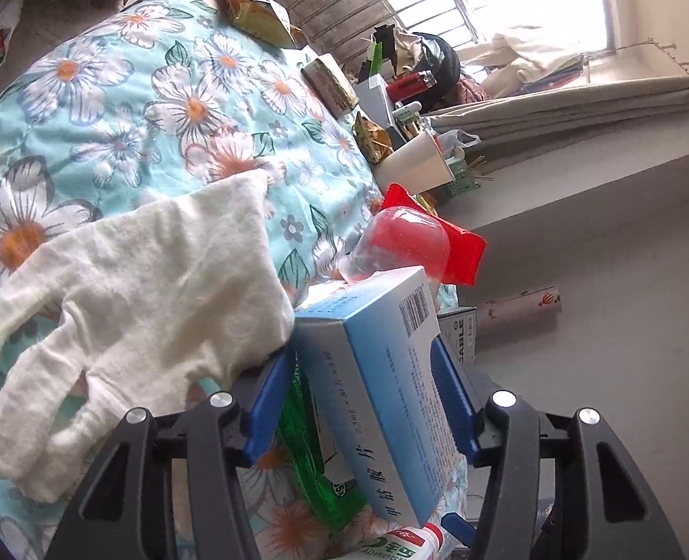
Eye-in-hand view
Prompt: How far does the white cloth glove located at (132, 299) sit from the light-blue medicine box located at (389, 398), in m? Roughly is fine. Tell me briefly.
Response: It comes to 0.11 meters.

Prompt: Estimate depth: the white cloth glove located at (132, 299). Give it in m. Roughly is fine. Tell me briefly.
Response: I'd say 0.10 meters.

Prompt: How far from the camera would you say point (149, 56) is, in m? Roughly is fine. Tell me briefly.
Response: About 0.11 meters from the camera.

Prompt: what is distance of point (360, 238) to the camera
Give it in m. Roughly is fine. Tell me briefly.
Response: Depth: 0.27 meters.

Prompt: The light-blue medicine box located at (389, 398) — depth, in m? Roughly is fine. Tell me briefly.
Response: I'd estimate 0.12 meters.

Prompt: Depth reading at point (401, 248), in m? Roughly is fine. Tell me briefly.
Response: Looks like 0.22 meters.

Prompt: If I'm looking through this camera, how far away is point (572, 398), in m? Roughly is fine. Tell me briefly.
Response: The depth is 1.28 meters.

